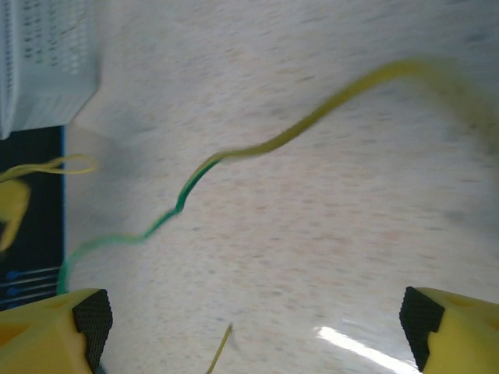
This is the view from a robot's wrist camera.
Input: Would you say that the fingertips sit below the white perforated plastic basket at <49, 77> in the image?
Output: yes
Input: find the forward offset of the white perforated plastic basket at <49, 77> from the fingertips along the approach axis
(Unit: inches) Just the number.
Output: 14
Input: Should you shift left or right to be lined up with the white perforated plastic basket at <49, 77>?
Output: left
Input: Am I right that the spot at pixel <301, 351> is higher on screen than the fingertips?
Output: no
